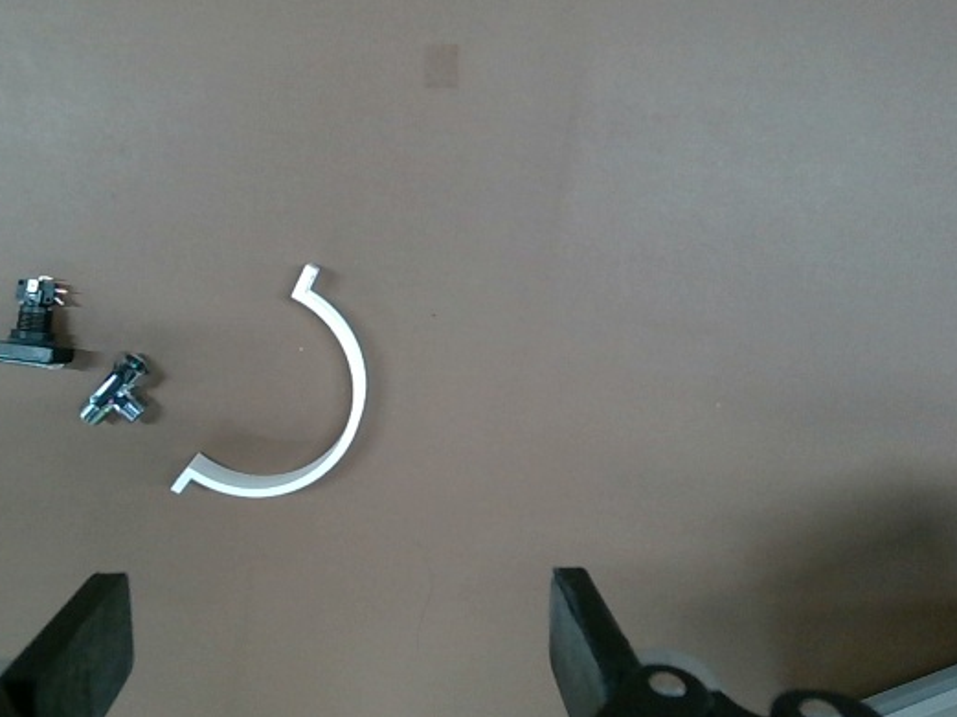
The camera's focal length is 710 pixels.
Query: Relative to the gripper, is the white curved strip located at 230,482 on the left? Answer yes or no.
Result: yes
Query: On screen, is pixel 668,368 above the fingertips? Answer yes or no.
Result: yes
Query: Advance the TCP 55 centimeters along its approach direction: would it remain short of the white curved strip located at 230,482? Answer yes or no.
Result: no
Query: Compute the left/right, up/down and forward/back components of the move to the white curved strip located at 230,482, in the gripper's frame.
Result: left by 10.7 centimeters, down by 9.0 centimeters, forward by 34.9 centimeters
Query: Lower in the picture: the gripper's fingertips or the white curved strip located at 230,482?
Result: the gripper's fingertips
